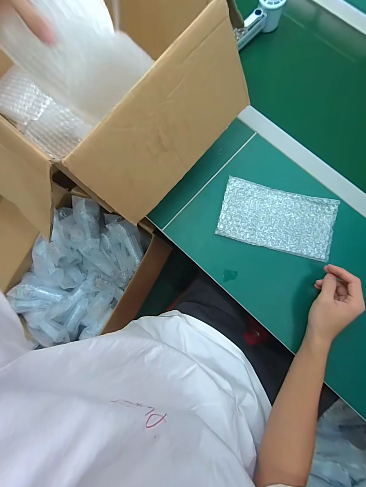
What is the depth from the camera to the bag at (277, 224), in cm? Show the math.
Opposite edges: (221, 206), (333, 231)
True size parallel to the image plane ≈ 23.1 cm
Apparent size = sqrt((333 - 221)^2 + (231 - 206)^2) = 115 px
Focal length ≈ 240 px
Depth = focal length * true size / apparent size = 240 * 23.1 / 115 = 48.2 cm
